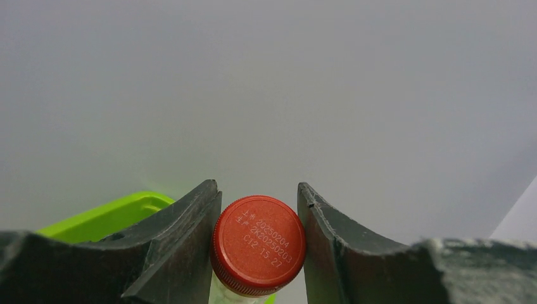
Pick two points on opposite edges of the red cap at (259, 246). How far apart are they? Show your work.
Real size ≈ 3.5 cm
Opposite edges: (212, 246), (305, 246)
Apparent size = 305 - 212 = 93 px
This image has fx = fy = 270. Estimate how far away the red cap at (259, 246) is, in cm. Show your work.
Distance from the camera = focal length × real size / apparent size = 270 × 3.5 / 93 = 10.2 cm
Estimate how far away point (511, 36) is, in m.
0.533
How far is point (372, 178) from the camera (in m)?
0.613
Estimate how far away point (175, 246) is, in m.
0.077
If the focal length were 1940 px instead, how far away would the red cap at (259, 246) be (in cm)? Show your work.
Distance from the camera = focal length × real size / apparent size = 1940 × 3.5 / 93 = 73.0 cm
